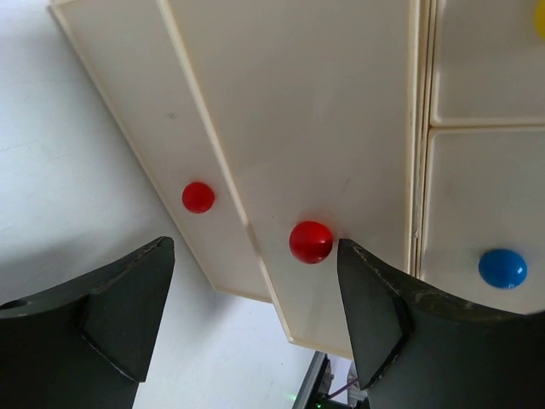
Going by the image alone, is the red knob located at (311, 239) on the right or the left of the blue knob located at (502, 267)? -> left
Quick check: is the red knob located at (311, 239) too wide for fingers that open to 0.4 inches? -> yes
